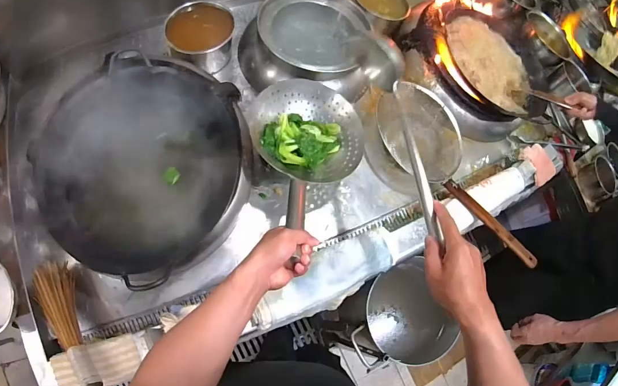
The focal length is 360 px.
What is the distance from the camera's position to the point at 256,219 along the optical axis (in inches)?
32.48

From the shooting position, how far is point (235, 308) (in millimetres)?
458

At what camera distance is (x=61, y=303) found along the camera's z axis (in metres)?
0.58

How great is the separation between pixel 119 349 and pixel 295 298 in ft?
1.27

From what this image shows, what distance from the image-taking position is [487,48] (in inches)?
38.06

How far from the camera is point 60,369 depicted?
555 millimetres

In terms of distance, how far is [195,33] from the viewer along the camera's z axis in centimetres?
84.3

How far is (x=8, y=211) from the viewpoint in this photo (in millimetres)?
639

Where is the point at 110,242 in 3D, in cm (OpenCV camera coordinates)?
(-38.3, 9.8, 60.2)

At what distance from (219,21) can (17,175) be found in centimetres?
69.0

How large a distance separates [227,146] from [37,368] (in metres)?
0.67

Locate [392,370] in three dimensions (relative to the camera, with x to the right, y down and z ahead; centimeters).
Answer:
(37.5, 80.3, 142.4)

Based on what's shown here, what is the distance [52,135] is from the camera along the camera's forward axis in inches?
21.88

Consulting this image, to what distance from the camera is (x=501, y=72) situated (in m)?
0.95

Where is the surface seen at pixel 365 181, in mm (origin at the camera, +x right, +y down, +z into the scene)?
(148, -30, 916)

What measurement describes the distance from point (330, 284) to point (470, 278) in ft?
1.06
